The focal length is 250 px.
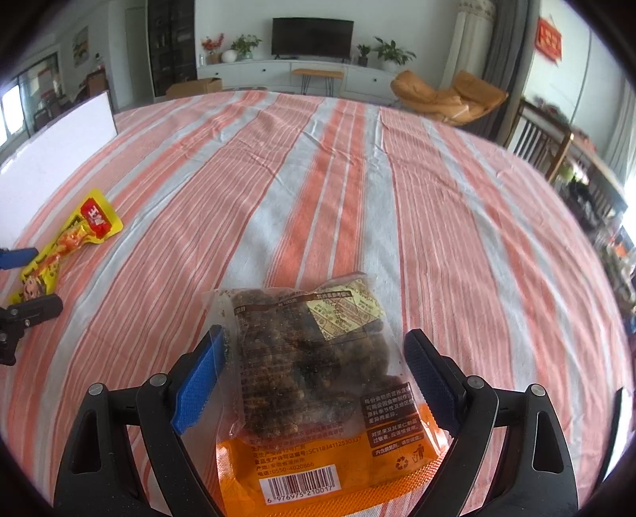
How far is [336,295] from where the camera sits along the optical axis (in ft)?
0.39

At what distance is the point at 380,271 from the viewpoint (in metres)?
0.15

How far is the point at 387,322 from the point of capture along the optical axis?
11.9 cm

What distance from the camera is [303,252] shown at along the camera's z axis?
0.497ft

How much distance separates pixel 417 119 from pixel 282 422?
0.49 metres

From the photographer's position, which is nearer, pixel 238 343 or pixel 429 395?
pixel 429 395

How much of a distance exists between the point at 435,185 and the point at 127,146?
421 millimetres

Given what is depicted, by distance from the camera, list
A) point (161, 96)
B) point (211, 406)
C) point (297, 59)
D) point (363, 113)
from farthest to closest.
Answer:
point (161, 96), point (297, 59), point (363, 113), point (211, 406)

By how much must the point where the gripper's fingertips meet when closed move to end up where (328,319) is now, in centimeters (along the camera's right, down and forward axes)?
(0.6, -1.1, -1.9)

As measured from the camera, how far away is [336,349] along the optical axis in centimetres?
10.1

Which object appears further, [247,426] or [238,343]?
[238,343]

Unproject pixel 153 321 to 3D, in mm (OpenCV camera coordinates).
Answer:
(-90, 33, 114)

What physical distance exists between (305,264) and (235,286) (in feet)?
0.14

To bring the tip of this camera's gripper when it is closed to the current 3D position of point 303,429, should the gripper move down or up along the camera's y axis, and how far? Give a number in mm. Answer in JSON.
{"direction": "down", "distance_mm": 26}

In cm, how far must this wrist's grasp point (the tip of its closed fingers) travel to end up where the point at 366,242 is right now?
6.8

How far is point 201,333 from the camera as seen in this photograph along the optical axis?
11.4 cm

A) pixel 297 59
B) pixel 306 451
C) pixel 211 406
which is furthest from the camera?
pixel 297 59

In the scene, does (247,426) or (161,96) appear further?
(161,96)

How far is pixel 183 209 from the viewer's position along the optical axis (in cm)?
17.3

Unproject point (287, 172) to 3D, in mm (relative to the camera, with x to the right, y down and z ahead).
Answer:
(-24, -83, 209)

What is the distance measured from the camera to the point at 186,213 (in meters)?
0.17

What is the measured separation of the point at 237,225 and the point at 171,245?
5.0 cm

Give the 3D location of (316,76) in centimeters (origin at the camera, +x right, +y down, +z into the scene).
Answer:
(1.8, -189.0, 194.8)

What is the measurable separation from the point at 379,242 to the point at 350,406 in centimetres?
10.9

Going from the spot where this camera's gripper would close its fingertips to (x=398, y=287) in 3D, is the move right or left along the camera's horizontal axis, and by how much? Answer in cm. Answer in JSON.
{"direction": "right", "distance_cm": 4.9}

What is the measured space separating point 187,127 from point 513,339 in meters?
0.44

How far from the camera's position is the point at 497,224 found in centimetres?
19.2
